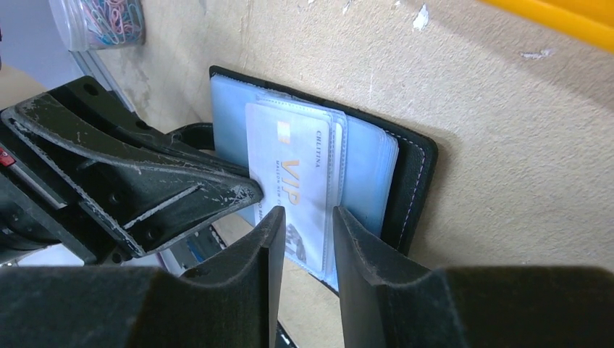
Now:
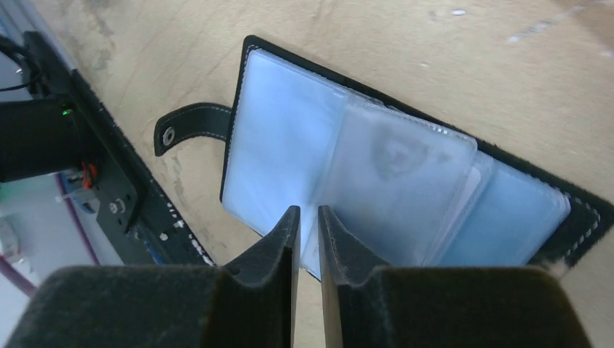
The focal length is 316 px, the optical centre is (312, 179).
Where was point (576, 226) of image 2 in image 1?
[416, 150]
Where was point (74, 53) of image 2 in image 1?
[132, 100]
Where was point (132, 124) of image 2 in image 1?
hidden
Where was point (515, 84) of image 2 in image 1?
[355, 43]
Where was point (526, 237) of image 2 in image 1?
[386, 168]
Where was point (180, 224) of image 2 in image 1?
hidden
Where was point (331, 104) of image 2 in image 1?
[256, 93]
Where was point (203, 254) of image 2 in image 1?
[220, 243]
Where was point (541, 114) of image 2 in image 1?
[376, 63]
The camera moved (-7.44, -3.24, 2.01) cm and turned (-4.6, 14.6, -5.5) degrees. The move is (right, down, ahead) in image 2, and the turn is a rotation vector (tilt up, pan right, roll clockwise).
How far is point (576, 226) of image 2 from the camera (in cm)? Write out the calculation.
In image 1: (416, 150)
Lens distortion: small
Without the rotation = (416, 150) rotated by (4.6, -14.6, 5.5) degrees = (336, 132)
Parallax in x = 336 - 576 = -240 px
Pixels from centre = 336 - 312 = 24 px
Depth = (focal length * move right - pixels from centre * move ahead) / parallax = (316 * (-7.44) - 24 * 2.01) / (-240) = (-2351.04 - 48.24) / (-240) = -2399.28 / (-240) = 10.0 cm
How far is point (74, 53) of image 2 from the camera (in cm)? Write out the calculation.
In image 1: (132, 100)
Lens distortion: small
Without the rotation = (132, 100) rotated by (4.6, -14.6, 5.5) degrees = (9, 26)
Parallax in x = 9 - 74 = -65 px
Pixels from centre = 9 - 312 = -303 px
Depth = (focal length * move right - pixels from centre * move ahead) / parallax = (316 * (-7.44) - (-303) * 2.01) / (-65) = (-2351.04 - (-609.03)) / (-65) = -1742.01 / (-65) = 26.8 cm
